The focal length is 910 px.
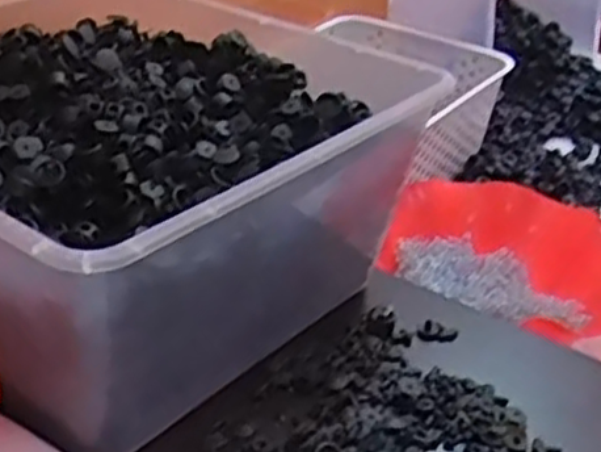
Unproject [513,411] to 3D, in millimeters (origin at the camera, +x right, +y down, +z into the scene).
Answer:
(114, 100, 494)

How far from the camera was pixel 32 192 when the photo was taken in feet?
1.584

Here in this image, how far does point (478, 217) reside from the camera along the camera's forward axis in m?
0.830

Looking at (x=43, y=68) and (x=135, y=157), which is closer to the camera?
(x=135, y=157)

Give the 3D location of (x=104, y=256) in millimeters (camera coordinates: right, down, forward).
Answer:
(-76, 12, 348)

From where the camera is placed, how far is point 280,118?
573 mm

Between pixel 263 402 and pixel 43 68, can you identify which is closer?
pixel 263 402

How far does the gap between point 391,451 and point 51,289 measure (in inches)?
7.78

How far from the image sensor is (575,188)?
3.011ft

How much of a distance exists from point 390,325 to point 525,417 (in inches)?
3.98

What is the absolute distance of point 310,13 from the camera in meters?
1.063

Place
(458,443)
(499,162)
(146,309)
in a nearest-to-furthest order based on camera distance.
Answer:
1. (146,309)
2. (458,443)
3. (499,162)

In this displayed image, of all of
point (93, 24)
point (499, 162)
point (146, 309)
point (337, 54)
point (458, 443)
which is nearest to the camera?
point (146, 309)

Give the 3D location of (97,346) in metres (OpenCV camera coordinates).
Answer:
(-0.089, 0.052, 0.390)

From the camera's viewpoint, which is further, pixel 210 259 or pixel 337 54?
pixel 337 54

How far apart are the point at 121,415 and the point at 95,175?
144 mm

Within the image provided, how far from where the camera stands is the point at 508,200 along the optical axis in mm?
820

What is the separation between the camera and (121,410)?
1.376 ft

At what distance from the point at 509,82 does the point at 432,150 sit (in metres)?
0.324

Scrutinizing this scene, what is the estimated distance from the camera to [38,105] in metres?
0.562

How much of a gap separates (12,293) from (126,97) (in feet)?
0.635

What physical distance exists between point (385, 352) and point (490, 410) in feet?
0.237

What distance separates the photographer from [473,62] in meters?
0.956
